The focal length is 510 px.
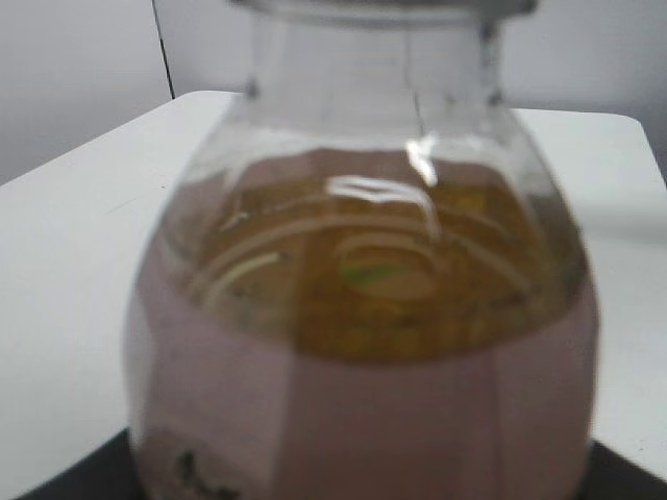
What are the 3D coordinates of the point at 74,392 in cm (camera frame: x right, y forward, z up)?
(-13.2, 26.3, -8.1)

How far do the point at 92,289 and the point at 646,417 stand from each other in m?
0.321

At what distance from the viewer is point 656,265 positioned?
336mm

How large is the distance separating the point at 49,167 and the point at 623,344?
1.684 ft

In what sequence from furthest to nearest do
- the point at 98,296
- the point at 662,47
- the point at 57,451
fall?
the point at 662,47 > the point at 98,296 > the point at 57,451

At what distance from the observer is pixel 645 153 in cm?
48.4

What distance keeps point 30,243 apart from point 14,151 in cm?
23.7

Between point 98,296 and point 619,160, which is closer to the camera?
point 98,296

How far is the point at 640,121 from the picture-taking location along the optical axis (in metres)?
0.580

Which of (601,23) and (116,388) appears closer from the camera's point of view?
(116,388)

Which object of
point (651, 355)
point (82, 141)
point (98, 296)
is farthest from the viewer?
point (82, 141)

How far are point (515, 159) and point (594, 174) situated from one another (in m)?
0.068

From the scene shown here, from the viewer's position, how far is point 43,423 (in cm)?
24.7

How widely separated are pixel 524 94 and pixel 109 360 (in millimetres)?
531

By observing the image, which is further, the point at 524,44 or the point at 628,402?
the point at 524,44

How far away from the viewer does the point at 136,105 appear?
0.690 meters

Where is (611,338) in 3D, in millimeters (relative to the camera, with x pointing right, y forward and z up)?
(151, 281, -57)

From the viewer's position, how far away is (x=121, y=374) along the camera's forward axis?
273 millimetres

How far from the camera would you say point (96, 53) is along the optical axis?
619mm

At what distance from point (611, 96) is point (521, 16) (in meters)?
0.135

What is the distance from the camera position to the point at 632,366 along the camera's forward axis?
264 mm

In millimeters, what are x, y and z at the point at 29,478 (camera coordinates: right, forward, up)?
(-131, 222, -106)

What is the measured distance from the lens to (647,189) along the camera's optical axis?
42.3 cm
